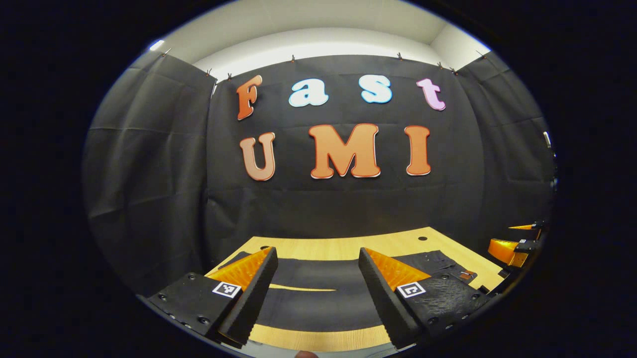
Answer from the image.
Which one is deeper in the image, the spot at pixel <413, 212> or the spot at pixel <262, 179>?
The spot at pixel <262, 179> is further.
The spot at pixel <373, 188> or the spot at pixel <379, 292>, farther from camera?
The spot at pixel <373, 188>, by depth.
Next: the spot at pixel <417, 265> or the spot at pixel <230, 87>, which is closer to the camera?
The spot at pixel <417, 265>, it seems.
Please report the distance between the lens and the spot at pixel <300, 191>.
Roughly 91.4 cm.
